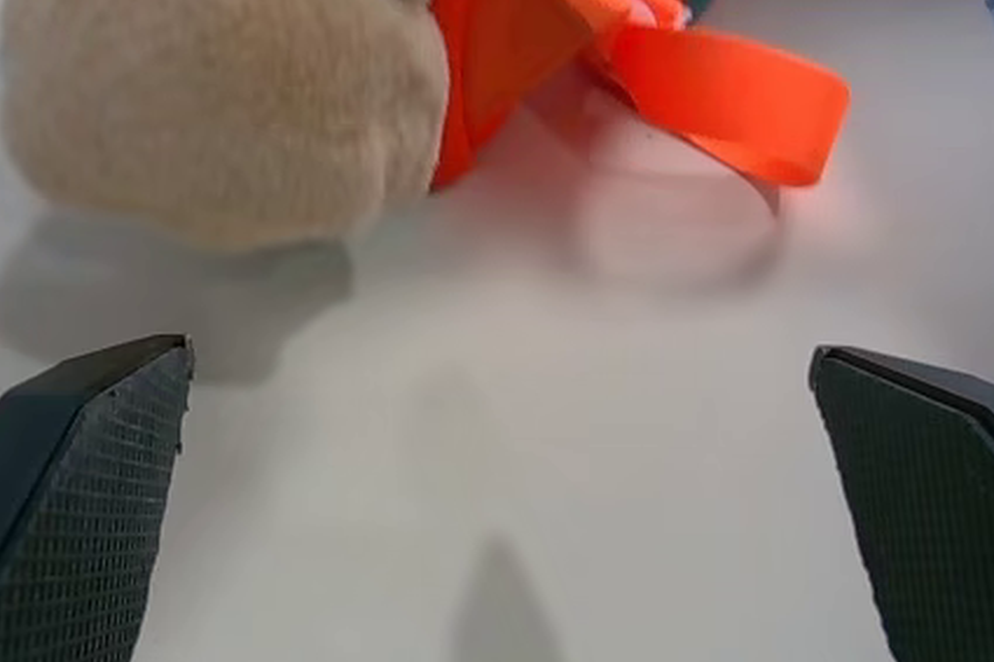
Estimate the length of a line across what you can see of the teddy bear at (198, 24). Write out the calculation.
Physical size ≈ 7.5 cm
Edge pixels: (1, 24), (436, 24)
Size in pixels = 436 − 1 = 435 px
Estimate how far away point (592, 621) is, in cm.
17.0
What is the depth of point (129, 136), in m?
0.15
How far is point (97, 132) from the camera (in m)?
0.15
